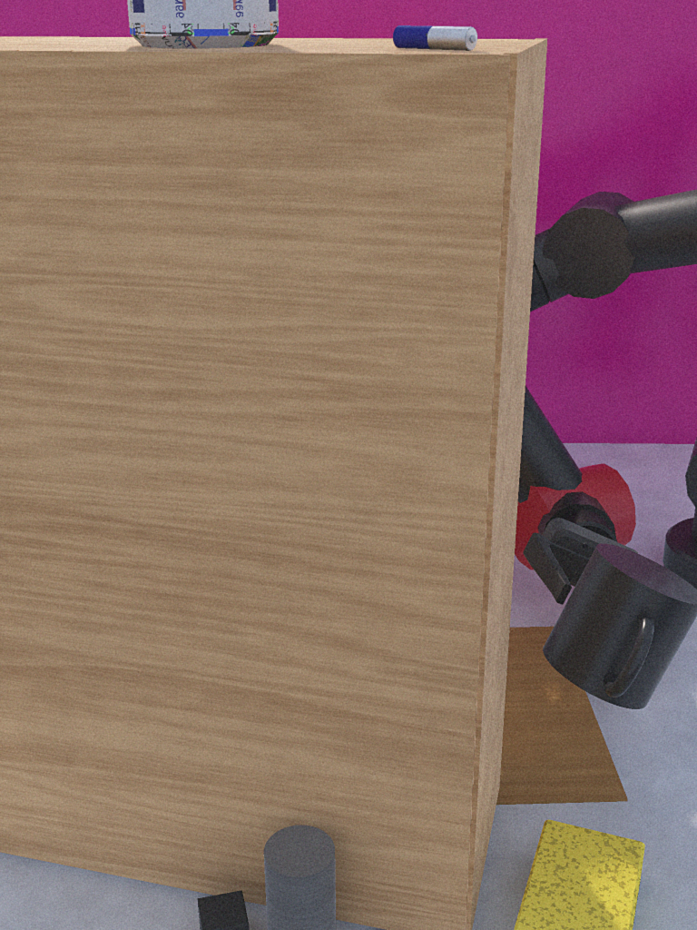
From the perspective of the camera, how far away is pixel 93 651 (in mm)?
681

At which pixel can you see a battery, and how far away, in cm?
(435, 37), 51.7 cm

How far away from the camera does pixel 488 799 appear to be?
743 millimetres

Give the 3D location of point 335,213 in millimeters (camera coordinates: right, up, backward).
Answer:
(-6, 123, -530)

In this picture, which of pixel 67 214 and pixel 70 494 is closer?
pixel 67 214

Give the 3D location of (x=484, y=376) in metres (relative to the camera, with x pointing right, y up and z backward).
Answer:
(0.068, 0.045, -0.544)

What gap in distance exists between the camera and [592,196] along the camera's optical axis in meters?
1.184

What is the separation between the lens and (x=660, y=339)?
1.411 m

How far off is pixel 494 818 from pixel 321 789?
19.2 centimetres

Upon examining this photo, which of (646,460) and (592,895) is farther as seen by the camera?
(646,460)

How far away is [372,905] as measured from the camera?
0.707 meters

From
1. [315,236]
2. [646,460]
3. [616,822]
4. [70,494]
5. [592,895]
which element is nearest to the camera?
[315,236]

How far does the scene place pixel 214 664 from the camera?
2.167ft

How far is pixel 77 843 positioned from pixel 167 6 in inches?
21.52

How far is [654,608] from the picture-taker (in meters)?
0.748

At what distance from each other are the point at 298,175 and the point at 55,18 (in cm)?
90.5

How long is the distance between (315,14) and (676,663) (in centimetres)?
83.5

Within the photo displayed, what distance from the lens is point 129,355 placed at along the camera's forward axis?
591 millimetres
